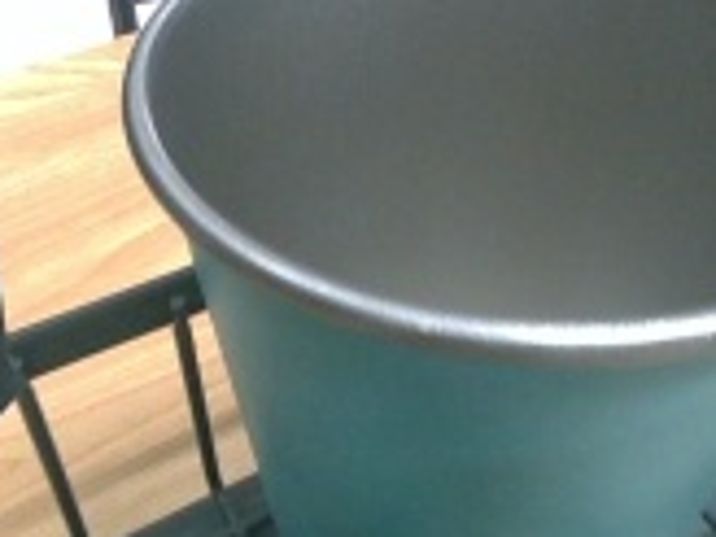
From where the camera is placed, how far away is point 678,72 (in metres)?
0.133

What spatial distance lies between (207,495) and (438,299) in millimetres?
97

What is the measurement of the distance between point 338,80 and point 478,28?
0.023 meters

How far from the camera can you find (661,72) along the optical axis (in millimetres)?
135

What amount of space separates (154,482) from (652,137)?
0.531 feet

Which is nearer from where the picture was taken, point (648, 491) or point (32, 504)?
point (648, 491)

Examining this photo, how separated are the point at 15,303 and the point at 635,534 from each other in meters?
0.237

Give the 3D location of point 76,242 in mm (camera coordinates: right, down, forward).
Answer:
(-94, -9, 319)

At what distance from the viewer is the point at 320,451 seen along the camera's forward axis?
0.338 feet

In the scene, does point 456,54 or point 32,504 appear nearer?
point 456,54

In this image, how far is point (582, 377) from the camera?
3.18 inches

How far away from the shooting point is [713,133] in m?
0.131

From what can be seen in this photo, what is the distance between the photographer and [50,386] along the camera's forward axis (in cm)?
27.3

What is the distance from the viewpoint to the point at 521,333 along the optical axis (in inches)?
3.03

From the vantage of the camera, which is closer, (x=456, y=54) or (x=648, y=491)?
(x=648, y=491)

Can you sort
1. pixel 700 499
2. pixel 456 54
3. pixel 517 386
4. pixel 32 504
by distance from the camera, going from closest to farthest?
pixel 517 386 → pixel 700 499 → pixel 456 54 → pixel 32 504

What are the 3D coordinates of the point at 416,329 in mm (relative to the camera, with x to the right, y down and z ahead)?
(5, 5, 78)

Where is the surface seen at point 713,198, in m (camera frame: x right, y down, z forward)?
(0.051, -0.010, 0.135)

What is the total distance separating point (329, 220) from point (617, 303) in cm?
5.0

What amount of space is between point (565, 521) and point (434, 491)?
0.048 ft

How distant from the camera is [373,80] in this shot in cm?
14.6

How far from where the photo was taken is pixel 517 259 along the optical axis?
16.8 centimetres

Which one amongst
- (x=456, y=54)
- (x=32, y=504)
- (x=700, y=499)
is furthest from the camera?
(x=32, y=504)
